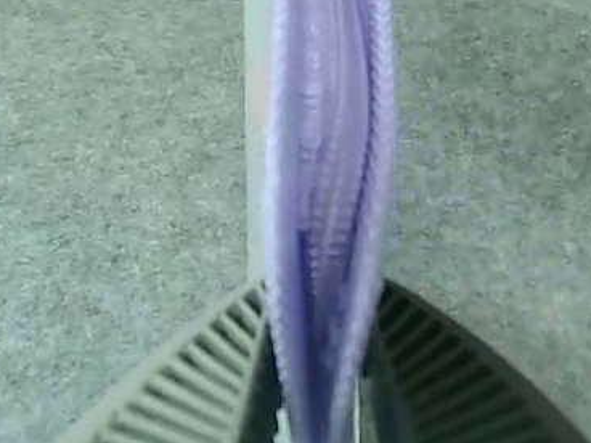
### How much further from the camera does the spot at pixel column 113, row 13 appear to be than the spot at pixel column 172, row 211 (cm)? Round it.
8 centimeters

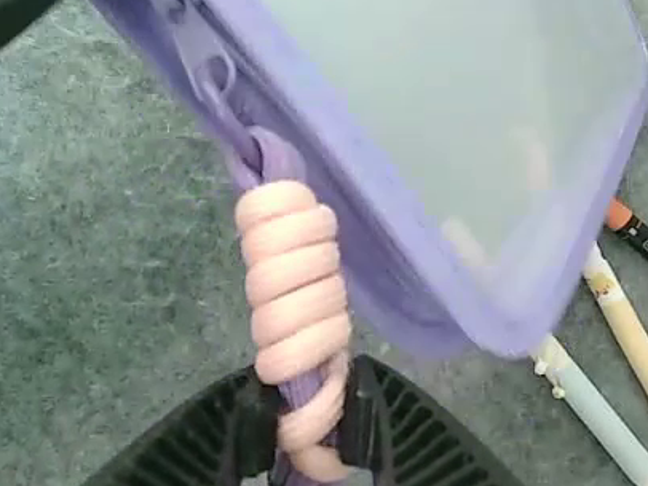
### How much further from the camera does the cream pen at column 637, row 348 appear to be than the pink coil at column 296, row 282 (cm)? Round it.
15 centimeters

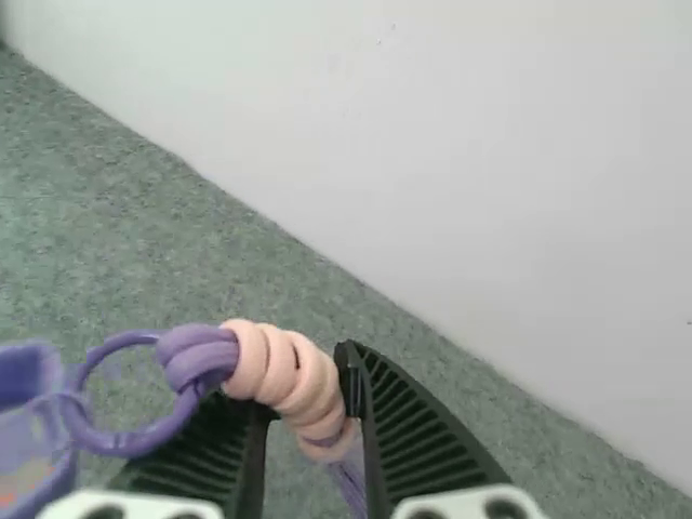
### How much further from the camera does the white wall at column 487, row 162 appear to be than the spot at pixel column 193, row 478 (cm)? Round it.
24 centimeters

